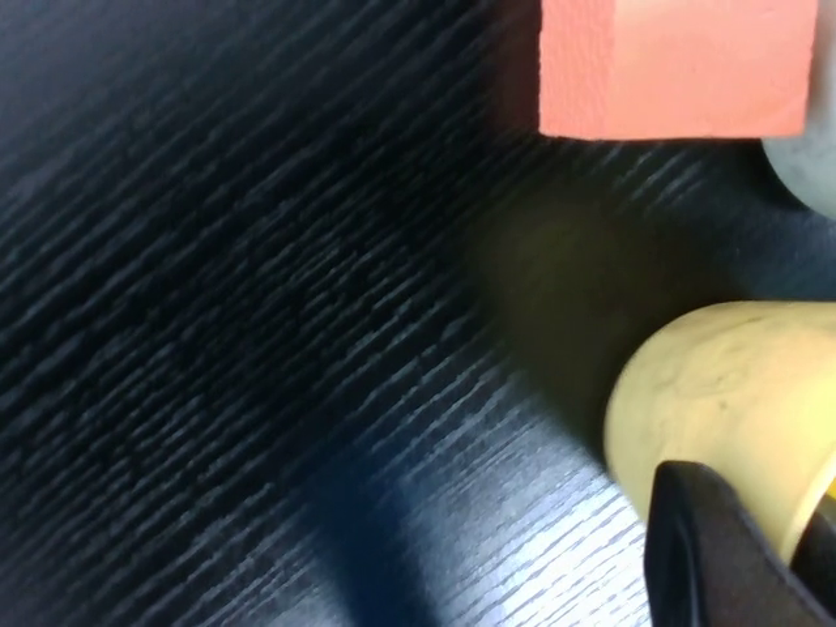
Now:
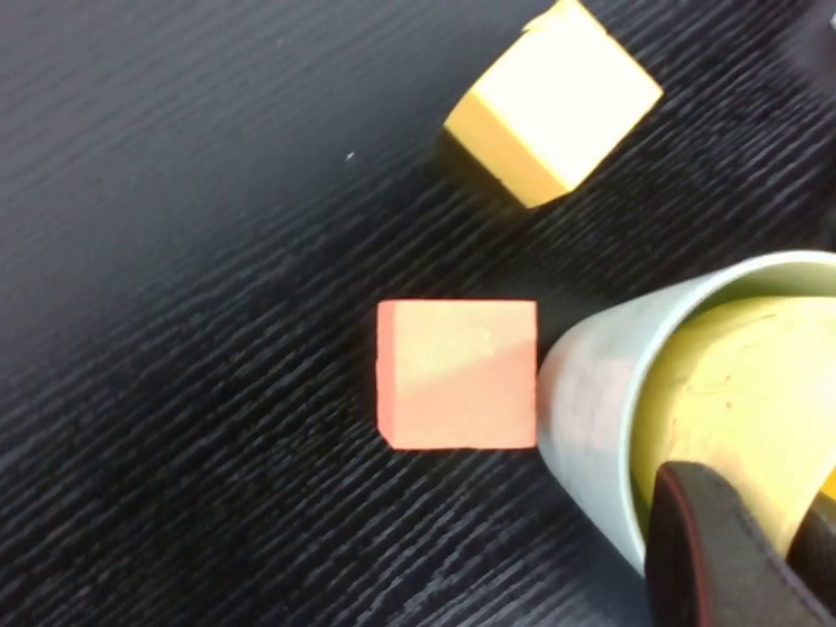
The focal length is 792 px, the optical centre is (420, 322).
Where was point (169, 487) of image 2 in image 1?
[265, 216]
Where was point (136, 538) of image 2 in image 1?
[228, 284]
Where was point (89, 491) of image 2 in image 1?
[158, 222]
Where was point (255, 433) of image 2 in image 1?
[375, 142]
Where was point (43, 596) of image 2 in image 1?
[113, 359]
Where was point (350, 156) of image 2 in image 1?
out of view
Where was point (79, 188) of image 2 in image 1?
out of view
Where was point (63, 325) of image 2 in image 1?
out of view
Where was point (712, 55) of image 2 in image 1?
out of view
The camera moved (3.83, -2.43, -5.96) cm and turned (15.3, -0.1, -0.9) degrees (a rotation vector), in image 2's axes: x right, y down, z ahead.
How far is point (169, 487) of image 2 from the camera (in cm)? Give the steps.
Same point in image 1: (265, 216)
Lens distortion: small
With the camera's turn undone = (265, 216) rotated by (-15.3, 0.1, 0.9) degrees = (266, 426)
Disparity in x = 266 − 169 = 97 px
Pixels from centre = 266 − 420 = -154 px
Depth = (focal length × move right − pixels from centre × move ahead) ÷ disparity = (792 × 3.83 − (-154) × (-5.96)) ÷ 97 = (3033.36 − 917.84) ÷ 97 = 2115.52 ÷ 97 = 21.8 cm
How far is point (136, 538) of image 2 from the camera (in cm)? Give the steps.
Same point in image 1: (228, 284)
Lens distortion: small
With the camera's turn undone = (228, 284) rotated by (-15.3, 0.1, 0.9) degrees = (224, 495)
Disparity in x = 224 − 136 = 88 px
Pixels from centre = 224 − 420 = -196 px
Depth = (focal length × move right − pixels from centre × move ahead) ÷ disparity = (792 × 3.83 − (-196) × (-5.96)) ÷ 88 = (3033.36 − 1168.16) ÷ 88 = 1865.2 ÷ 88 = 21.2 cm
